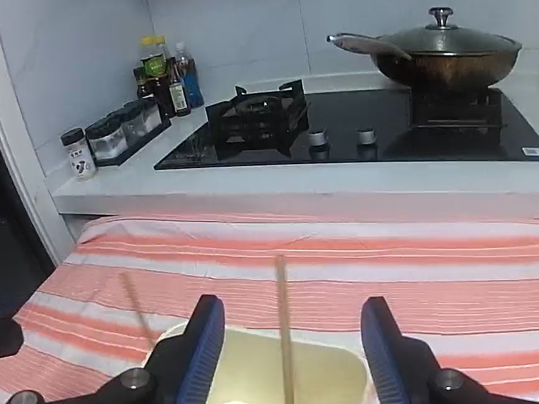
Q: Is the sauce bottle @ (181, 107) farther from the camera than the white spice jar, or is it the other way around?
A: The sauce bottle, by depth.
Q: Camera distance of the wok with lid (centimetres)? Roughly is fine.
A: I'd say 58 cm.
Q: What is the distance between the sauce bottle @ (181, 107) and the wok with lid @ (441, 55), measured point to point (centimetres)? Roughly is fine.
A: Around 76 cm.
